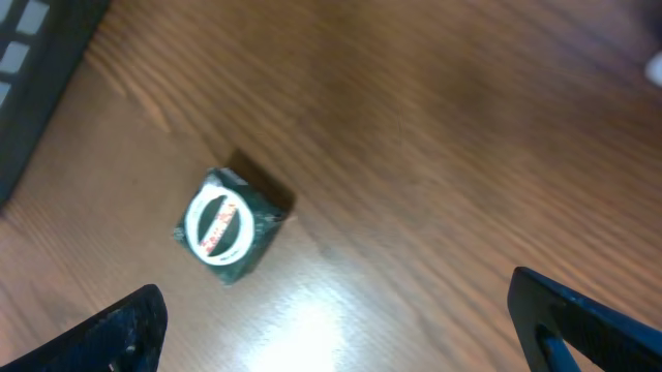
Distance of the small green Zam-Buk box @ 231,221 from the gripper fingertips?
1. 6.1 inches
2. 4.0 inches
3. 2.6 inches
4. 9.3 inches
1. 6.1 inches
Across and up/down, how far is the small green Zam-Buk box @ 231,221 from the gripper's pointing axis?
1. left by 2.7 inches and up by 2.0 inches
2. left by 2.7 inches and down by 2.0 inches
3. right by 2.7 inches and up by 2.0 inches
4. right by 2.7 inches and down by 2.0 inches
2. left by 2.7 inches and down by 2.0 inches
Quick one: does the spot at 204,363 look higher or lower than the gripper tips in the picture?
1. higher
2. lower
2. lower
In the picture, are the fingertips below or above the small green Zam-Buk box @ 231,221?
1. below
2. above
1. below
